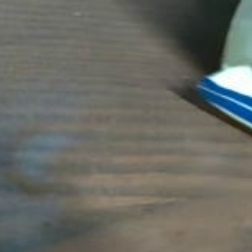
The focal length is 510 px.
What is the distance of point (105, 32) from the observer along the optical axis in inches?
9.43

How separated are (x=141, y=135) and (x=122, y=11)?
0.068 m

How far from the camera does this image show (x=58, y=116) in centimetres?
20.8

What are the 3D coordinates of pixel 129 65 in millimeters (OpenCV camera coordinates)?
(1, -27, 235)

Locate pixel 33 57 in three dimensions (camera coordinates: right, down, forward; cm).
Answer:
(-3.9, -2.9, 21.8)

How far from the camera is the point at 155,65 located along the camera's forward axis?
24.0cm

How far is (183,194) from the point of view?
0.209m

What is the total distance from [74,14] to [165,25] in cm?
4.6

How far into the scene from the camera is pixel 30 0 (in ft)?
0.768

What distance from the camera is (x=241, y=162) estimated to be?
22.8 centimetres

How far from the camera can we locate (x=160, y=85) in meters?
0.235

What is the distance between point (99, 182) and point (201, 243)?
0.047m

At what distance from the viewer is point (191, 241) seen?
0.199 meters

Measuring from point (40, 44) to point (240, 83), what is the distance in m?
0.086

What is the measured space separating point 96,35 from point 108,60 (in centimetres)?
1.4

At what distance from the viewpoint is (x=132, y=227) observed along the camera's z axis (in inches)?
7.60

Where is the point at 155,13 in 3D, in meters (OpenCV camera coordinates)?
(0.014, -0.054, 0.258)
